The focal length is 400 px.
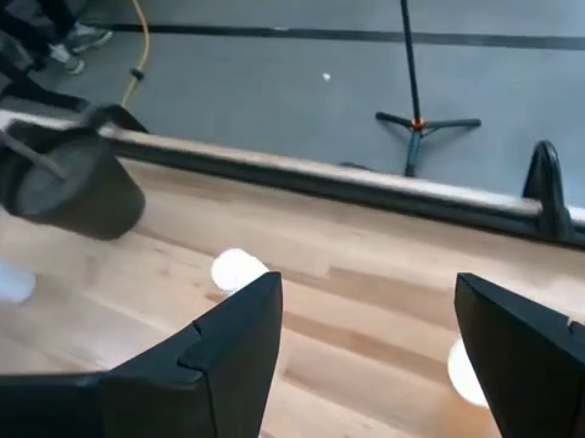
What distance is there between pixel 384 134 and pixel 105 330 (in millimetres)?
1242

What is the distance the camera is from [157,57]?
2.34 meters

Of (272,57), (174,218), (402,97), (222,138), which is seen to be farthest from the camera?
(272,57)

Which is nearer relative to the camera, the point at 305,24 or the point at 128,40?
the point at 305,24

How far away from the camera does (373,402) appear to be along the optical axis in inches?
12.56

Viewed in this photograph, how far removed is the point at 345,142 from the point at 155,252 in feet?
3.76

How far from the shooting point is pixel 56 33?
8.482 ft

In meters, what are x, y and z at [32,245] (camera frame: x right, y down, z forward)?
(-0.349, 0.036, 0.574)

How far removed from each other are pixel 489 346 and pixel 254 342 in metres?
0.05

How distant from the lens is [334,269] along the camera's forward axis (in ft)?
1.28

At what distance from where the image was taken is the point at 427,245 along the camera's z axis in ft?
1.21

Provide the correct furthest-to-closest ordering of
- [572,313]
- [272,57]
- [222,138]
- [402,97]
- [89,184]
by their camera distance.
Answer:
[272,57]
[222,138]
[402,97]
[89,184]
[572,313]

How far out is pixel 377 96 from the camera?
62.55 inches

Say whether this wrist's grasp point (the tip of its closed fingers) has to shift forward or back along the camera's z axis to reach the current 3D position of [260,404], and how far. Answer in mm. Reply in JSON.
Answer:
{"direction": "back", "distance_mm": 21}

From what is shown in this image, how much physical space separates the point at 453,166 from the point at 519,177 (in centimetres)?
21.4

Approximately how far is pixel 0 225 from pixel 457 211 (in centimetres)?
63.4

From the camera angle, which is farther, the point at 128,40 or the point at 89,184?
the point at 128,40

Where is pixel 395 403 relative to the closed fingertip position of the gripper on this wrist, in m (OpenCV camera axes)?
(0.061, 0.132, 0.205)

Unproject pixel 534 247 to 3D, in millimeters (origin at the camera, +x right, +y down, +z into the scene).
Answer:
(216, 26, 328)

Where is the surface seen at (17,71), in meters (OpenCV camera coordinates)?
(-1.478, -0.803, 2.313)

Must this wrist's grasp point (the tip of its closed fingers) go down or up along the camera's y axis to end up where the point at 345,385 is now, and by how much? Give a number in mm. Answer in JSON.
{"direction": "down", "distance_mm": 124}

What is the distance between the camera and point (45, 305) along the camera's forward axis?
0.51 metres

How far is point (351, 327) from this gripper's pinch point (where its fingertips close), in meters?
0.26

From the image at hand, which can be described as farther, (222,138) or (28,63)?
(28,63)

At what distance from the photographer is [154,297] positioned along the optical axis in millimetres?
455

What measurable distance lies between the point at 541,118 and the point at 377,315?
1290 millimetres

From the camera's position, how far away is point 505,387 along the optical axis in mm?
76
